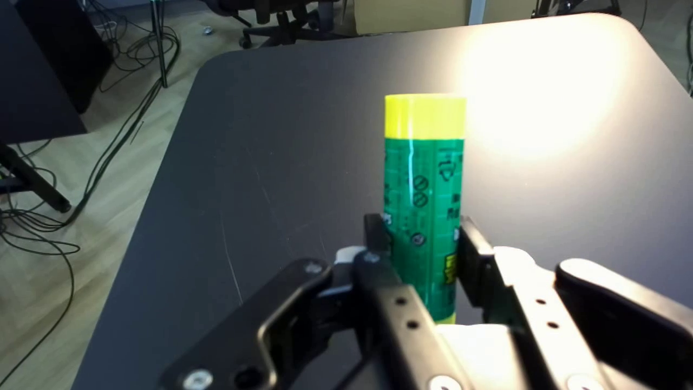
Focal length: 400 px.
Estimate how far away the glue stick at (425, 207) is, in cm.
15.1
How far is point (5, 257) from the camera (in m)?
1.499
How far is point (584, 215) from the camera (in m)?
0.420
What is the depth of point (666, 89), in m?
0.517
